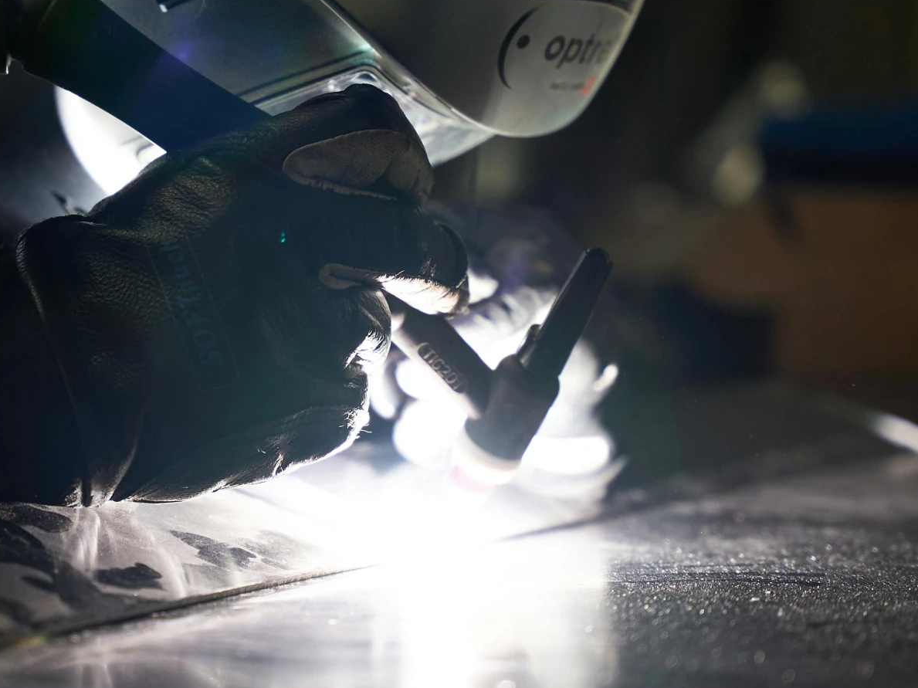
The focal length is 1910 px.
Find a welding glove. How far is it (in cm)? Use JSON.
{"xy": [240, 296], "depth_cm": 57.5}
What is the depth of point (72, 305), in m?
0.55
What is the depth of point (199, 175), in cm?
58.4
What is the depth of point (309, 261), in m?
0.58
